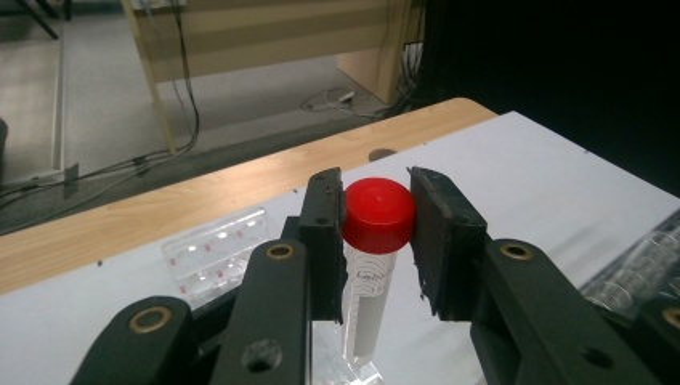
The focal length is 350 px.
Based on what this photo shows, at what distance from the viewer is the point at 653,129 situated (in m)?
0.782

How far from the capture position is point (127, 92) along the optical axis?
78.48 inches

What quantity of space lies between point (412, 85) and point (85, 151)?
4.925 ft

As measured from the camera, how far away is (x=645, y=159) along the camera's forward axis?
811 millimetres

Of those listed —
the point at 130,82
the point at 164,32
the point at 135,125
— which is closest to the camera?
the point at 164,32

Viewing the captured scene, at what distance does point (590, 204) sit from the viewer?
0.406 m

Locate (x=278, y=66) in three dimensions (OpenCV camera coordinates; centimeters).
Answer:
(-41.3, -84.7, 233.6)

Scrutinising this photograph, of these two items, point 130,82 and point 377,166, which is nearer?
point 377,166

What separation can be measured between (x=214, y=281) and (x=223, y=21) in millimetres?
1336

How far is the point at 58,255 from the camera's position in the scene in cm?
34.0

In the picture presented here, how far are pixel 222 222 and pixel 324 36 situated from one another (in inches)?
57.60

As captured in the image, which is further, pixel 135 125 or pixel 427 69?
pixel 135 125

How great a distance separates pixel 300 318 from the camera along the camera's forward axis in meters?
0.053

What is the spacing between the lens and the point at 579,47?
0.892 metres

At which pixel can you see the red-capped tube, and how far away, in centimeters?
(374, 241), 8.6 centimeters

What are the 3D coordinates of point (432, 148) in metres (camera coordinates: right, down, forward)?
(0.126, -0.060, 0.475)

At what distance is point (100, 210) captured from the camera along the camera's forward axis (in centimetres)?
38.8

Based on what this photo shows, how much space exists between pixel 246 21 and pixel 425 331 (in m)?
1.385
